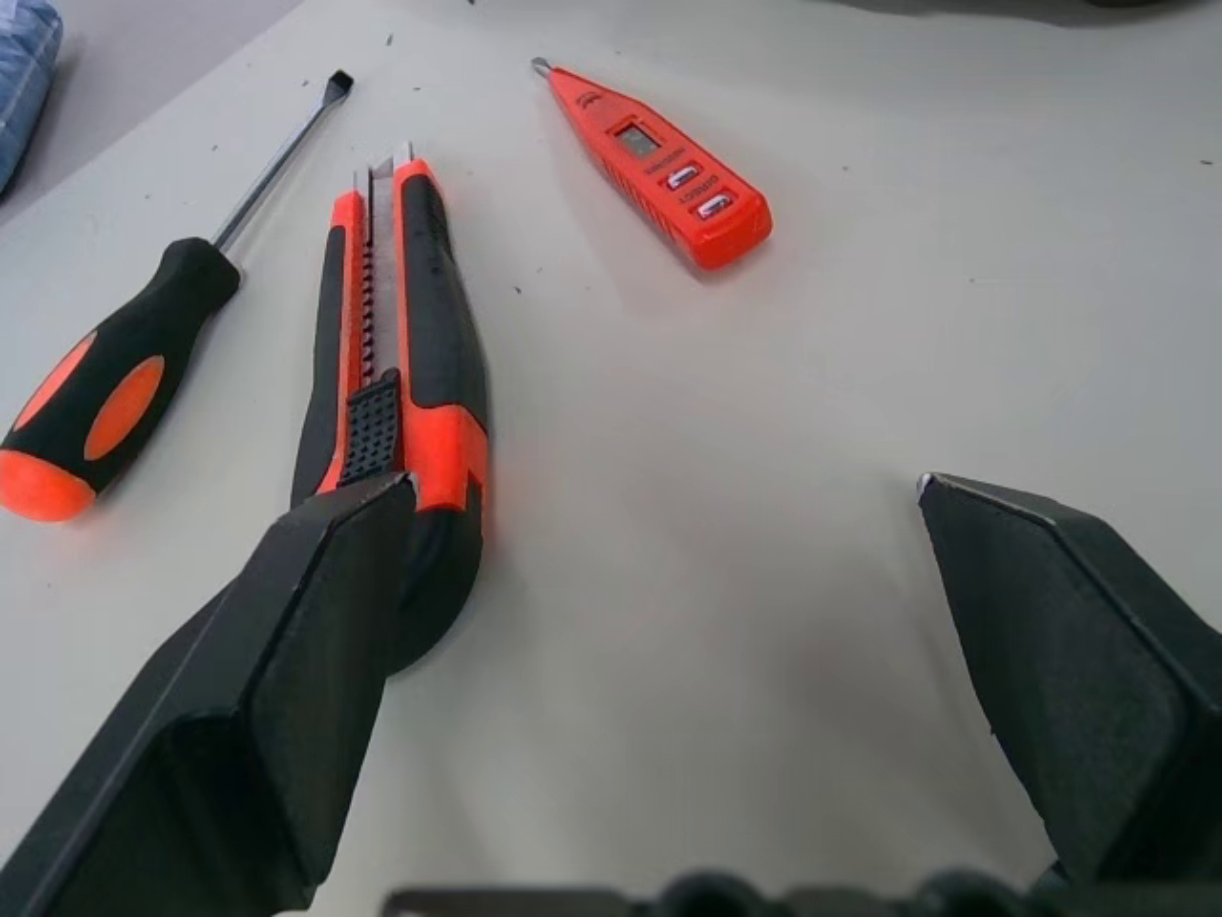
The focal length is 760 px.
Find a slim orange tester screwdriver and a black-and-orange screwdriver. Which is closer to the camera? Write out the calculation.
Slim orange tester screwdriver: pixel (715, 218), depth ≈ 13.8 cm
Black-and-orange screwdriver: pixel (100, 405), depth ≈ 17.0 cm
Comparison: 13.8 < 17.0
Answer: slim orange tester screwdriver
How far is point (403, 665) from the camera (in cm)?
11.9
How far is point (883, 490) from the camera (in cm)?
10.9
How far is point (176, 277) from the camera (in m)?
0.194
